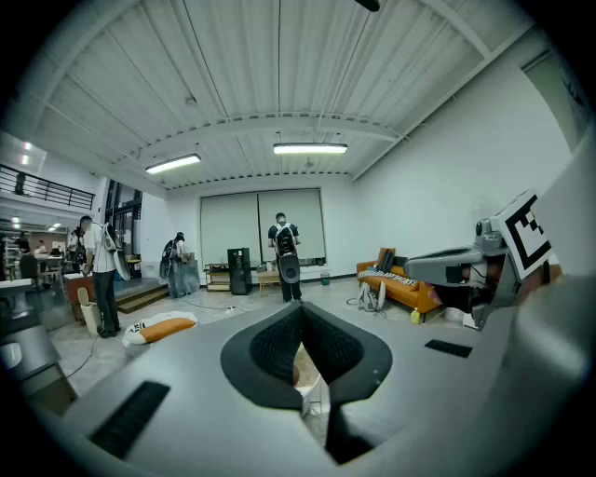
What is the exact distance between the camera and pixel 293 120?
1.718 metres

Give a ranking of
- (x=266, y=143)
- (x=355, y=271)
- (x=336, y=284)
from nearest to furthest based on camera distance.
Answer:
1. (x=266, y=143)
2. (x=336, y=284)
3. (x=355, y=271)

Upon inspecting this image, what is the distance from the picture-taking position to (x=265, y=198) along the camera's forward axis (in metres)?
3.867

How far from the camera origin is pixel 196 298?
258.6cm

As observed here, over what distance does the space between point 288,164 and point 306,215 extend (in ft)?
4.825

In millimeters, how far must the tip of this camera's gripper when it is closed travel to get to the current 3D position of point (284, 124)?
2302

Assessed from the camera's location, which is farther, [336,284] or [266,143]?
[336,284]

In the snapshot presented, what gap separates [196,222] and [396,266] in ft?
16.488

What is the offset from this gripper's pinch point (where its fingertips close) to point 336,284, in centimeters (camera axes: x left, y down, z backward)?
(-90.2, 117.4, -324.0)

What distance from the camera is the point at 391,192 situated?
259.8cm

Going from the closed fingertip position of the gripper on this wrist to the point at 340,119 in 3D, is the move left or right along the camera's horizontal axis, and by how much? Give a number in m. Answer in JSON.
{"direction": "right", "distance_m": 0.619}

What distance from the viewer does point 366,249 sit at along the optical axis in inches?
149.64

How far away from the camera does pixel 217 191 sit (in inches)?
137.32

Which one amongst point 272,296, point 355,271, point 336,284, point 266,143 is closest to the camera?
point 266,143

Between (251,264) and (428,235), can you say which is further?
(251,264)

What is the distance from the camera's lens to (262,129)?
5.574 ft

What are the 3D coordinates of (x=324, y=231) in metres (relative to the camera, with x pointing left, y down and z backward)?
(-0.676, -0.111, -3.862)

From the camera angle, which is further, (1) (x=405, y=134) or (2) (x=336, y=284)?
(2) (x=336, y=284)

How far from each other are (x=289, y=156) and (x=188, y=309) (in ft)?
12.126

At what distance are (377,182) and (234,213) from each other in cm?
383.0

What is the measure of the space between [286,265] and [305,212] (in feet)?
7.070

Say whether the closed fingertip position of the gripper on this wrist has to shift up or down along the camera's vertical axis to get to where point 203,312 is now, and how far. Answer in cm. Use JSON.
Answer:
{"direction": "down", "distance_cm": 130.1}

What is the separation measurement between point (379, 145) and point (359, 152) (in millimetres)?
460

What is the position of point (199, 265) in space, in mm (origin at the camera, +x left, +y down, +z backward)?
(2807, 829, -3421)

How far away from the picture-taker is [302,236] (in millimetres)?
3918

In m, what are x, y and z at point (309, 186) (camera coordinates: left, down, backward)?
(-0.265, -1.361, -3.804)

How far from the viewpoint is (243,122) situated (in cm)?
163.6
